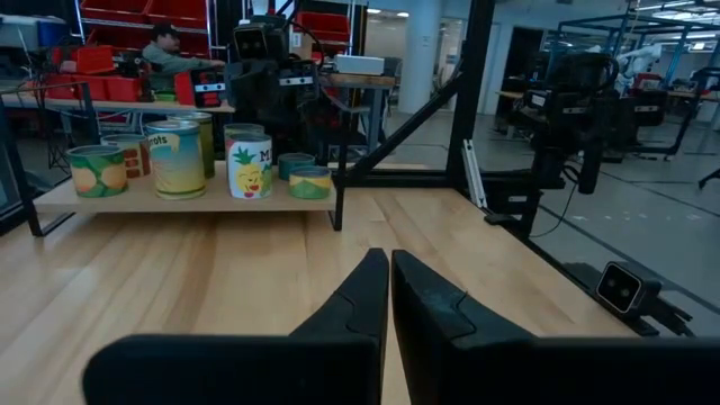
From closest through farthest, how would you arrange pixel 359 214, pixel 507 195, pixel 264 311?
1. pixel 264 311
2. pixel 359 214
3. pixel 507 195

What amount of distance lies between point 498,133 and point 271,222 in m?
5.135

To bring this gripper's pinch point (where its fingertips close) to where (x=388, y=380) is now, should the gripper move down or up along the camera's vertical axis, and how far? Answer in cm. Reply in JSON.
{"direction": "down", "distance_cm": 12.8}

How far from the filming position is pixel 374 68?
7.732 feet

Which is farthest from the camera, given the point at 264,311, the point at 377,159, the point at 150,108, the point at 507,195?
the point at 150,108

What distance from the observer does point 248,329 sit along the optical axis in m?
0.350

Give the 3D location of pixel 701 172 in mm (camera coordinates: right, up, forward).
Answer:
(4330, 437, 4603)

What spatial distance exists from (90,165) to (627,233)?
359.0 cm

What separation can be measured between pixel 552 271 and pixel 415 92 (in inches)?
187.65

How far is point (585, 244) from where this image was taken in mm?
2719

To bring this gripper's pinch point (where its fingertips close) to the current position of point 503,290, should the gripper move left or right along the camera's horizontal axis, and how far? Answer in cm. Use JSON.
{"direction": "right", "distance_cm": 16.3}

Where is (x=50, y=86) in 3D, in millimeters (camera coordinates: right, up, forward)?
(-1681, 650, 1939)

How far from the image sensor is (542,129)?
0.810m

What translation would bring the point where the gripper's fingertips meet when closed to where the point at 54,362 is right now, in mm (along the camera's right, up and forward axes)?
(-261, -108, 185)

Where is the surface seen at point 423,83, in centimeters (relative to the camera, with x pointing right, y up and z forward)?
(82.3, 165.8, 490.1)

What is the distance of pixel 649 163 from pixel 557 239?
3.369 m

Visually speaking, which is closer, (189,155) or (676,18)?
(189,155)

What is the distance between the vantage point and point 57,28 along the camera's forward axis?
3074mm

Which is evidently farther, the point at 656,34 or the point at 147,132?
the point at 656,34

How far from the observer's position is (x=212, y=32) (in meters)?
3.710

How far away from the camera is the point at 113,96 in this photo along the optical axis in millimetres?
2035

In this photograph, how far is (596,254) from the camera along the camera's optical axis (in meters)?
2.574

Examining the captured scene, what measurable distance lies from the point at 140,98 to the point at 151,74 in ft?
0.587

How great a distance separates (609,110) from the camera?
70.6cm

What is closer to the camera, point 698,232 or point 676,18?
point 698,232

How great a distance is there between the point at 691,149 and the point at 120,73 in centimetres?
623.0

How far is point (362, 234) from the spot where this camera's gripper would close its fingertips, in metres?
0.448
